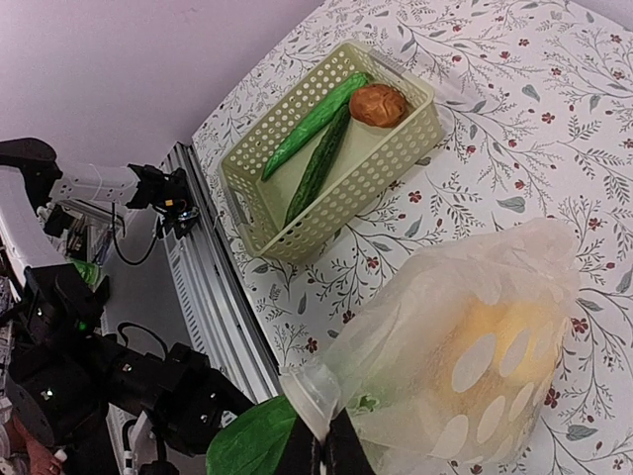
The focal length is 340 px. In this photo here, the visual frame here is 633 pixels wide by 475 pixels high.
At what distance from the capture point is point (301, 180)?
18.85 inches

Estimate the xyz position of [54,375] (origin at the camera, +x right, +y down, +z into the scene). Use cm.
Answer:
(-20.2, 10.7, 18.9)

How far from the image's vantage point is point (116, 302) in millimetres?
775

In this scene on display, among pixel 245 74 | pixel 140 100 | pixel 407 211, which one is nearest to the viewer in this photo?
pixel 407 211

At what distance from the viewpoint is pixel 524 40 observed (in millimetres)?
368

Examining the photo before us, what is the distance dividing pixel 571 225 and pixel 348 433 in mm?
340

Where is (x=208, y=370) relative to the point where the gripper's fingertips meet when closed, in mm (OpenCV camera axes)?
(-89, 55, 153)

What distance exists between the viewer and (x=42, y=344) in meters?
0.21

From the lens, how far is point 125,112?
2.322 ft

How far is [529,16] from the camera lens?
37.1cm

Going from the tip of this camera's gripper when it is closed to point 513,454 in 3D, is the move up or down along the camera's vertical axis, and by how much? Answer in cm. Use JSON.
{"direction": "down", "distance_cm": 15.5}

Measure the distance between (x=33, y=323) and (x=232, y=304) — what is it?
322 millimetres

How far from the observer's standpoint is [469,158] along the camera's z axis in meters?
0.37

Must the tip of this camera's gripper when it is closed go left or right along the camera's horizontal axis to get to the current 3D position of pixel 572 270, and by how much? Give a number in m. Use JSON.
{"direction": "right", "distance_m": 0.252}

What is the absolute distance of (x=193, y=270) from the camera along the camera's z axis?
60.5 cm

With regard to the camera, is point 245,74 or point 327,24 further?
point 245,74

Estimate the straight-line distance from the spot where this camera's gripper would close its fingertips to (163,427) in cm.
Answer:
19.4

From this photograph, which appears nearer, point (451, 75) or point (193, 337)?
point (451, 75)

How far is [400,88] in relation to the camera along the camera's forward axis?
0.42 meters

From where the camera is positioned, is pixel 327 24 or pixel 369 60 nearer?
pixel 369 60

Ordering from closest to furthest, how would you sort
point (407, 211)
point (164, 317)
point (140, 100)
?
1. point (407, 211)
2. point (164, 317)
3. point (140, 100)

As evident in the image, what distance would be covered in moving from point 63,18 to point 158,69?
0.27 metres

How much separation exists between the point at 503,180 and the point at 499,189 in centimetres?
1.2

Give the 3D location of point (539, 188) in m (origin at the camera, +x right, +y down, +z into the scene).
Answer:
(0.245, -0.052, 0.315)

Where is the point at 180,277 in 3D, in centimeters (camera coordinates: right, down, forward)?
(-26.9, 8.2, 62.3)

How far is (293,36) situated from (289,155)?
372 millimetres

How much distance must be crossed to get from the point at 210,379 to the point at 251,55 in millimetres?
770
